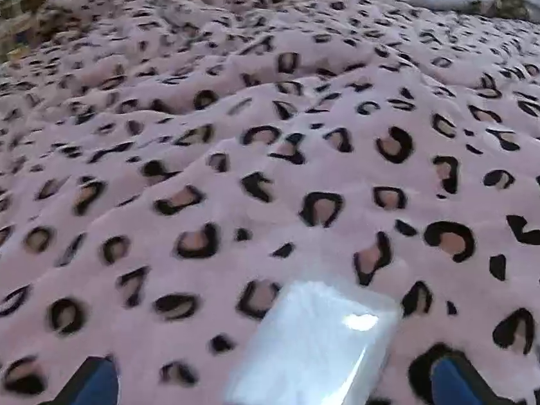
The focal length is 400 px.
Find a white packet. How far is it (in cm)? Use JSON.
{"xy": [306, 376], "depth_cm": 16.6}
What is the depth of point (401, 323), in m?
0.21
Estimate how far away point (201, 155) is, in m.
0.34
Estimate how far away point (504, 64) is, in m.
0.44
